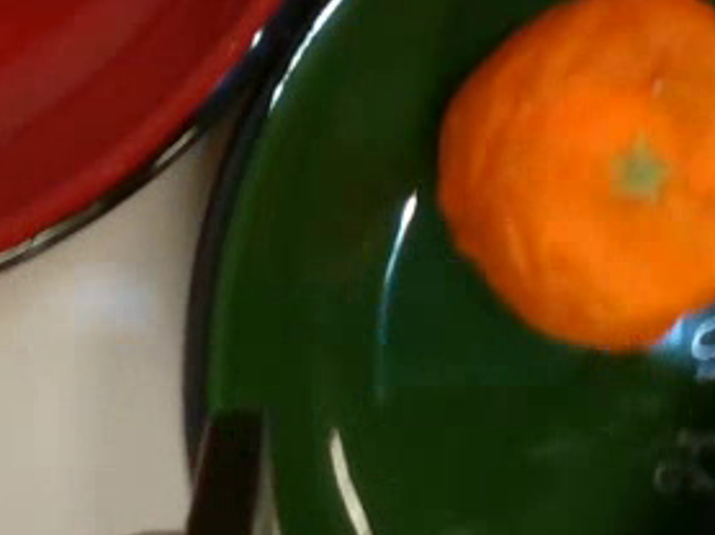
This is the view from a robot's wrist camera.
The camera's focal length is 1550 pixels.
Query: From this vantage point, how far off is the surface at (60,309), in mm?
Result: 308 mm
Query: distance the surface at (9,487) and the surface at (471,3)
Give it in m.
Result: 0.131 m
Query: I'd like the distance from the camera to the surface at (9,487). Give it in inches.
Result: 12.2 in
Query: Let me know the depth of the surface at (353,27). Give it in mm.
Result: 282 mm
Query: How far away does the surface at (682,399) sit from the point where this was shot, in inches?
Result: 12.2 in
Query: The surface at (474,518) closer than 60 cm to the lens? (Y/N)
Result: Y
